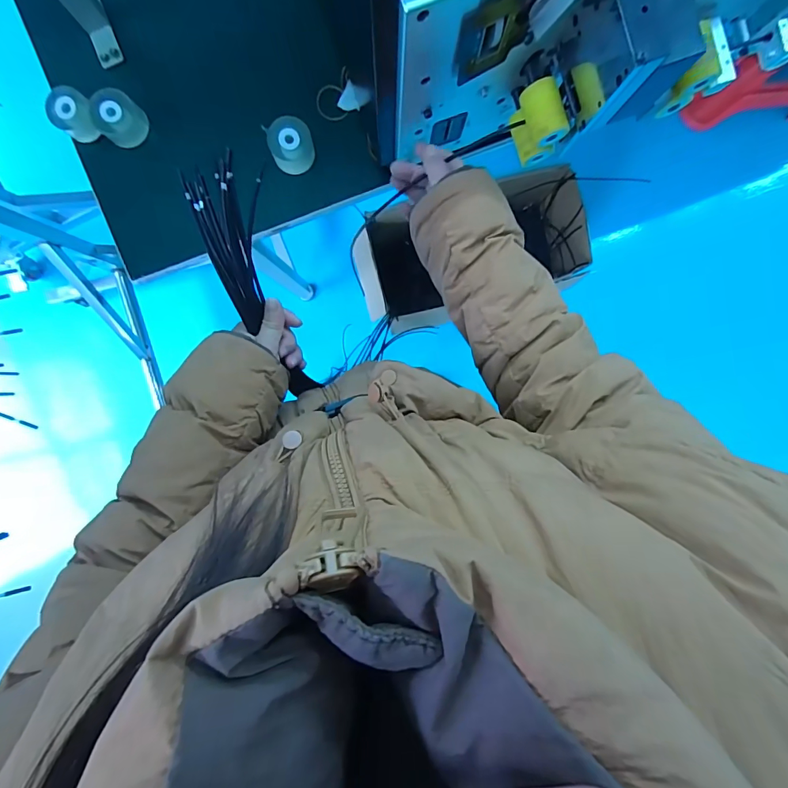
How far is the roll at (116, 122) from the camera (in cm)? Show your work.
Edge pixels: (92, 95), (143, 142)
Physical span ≈ 9.0 cm
Span in the image = √((143 - 92)² + (142 - 95)²) = 69 px
Focal length ≈ 410 px
Depth = focal length · physical span / span in the image = 410 · 9.0 / 69 = 53.5 cm
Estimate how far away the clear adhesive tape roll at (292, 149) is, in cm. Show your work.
Edge pixels: (281, 116), (300, 174)
Physical span ≈ 7.9 cm
Span in the image = √((300 - 281)² + (174 - 116)²) = 61 px
Depth = focal length · physical span / span in the image = 410 · 7.9 / 61 = 53.1 cm
